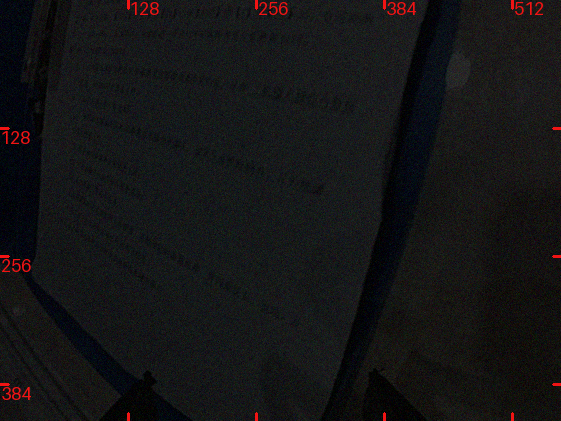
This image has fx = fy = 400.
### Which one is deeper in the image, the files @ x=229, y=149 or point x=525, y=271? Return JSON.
{"value": "files @ x=229, y=149"}

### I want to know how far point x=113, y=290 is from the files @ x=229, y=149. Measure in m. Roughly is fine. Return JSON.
{"value_m": 0.10}

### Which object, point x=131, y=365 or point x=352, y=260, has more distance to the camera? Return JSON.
{"value": "point x=131, y=365"}

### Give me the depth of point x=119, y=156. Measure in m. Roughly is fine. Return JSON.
{"value_m": 0.18}

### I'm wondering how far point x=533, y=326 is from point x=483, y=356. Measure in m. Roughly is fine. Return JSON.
{"value_m": 0.02}

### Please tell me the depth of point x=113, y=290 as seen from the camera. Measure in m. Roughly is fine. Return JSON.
{"value_m": 0.19}

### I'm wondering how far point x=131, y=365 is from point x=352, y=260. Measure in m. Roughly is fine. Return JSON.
{"value_m": 0.14}

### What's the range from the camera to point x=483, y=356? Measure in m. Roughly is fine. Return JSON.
{"value_m": 0.11}

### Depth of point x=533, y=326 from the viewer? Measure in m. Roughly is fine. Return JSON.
{"value_m": 0.10}

